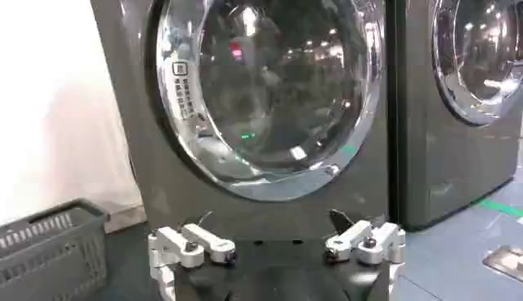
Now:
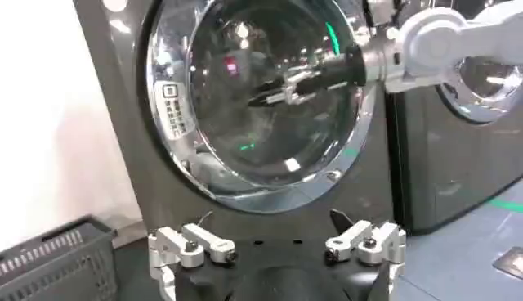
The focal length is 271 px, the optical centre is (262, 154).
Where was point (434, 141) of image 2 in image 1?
[431, 143]
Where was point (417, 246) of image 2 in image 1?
[411, 243]
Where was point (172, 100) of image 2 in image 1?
[181, 78]
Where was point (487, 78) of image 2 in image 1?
[485, 82]
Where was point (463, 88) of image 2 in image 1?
[462, 90]
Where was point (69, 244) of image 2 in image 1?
[58, 227]
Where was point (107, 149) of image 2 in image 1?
[101, 132]
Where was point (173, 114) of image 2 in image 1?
[182, 93]
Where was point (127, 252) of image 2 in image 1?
[120, 238]
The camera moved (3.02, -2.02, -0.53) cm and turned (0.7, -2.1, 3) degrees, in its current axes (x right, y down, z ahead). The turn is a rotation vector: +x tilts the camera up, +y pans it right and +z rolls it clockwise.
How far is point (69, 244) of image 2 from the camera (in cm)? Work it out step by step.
Match in image 1: (58, 227)
Lens distortion: small
Without the rotation = (58, 227) rotated by (-0.7, 2.1, -3) degrees = (77, 239)
Disparity in x = 77 − 69 = 8 px, too small to triangulate
Depth ≈ 99.1 cm
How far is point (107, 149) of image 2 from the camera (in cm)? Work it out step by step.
Match in image 1: (101, 132)
Lens distortion: small
Without the rotation = (101, 132) rotated by (-0.7, 2.1, -3) degrees = (113, 144)
Disparity in x = 113 − 107 = 6 px, too small to triangulate
Depth ≈ 119.7 cm
